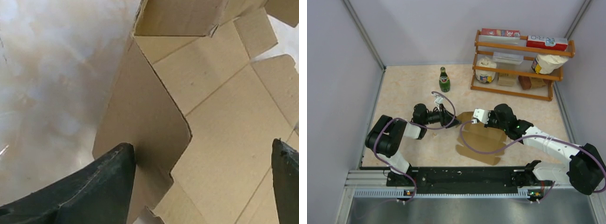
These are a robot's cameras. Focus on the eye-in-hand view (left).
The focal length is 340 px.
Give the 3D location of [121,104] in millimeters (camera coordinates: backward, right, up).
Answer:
(-153, -12, 3)

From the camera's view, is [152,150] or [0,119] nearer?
[152,150]

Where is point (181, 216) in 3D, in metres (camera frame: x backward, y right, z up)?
(-0.235, 0.022, -0.072)

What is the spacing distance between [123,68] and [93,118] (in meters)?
0.091

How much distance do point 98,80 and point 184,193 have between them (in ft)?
0.331

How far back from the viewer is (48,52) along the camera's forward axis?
9.08 inches

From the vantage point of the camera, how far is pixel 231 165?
0.924ft

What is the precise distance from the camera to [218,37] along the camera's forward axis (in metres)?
0.334

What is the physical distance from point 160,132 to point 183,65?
0.168m

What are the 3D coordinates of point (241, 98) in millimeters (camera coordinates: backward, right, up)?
(-322, 89, 13)

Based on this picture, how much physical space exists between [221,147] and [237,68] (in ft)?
0.307

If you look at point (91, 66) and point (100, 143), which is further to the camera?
point (91, 66)

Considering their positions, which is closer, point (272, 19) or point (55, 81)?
point (55, 81)

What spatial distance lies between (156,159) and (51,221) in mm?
72

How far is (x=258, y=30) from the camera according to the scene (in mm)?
354

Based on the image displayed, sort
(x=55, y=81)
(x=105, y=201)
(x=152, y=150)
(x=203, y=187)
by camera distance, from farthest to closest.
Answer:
1. (x=203, y=187)
2. (x=55, y=81)
3. (x=152, y=150)
4. (x=105, y=201)

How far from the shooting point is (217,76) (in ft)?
1.033

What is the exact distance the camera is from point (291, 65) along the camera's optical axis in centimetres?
38.1

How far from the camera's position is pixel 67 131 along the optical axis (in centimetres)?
21.7

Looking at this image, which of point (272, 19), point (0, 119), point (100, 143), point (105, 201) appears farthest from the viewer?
point (272, 19)

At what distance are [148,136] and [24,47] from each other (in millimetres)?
122

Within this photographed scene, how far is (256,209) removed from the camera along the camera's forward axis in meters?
0.279

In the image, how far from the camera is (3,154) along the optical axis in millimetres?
193
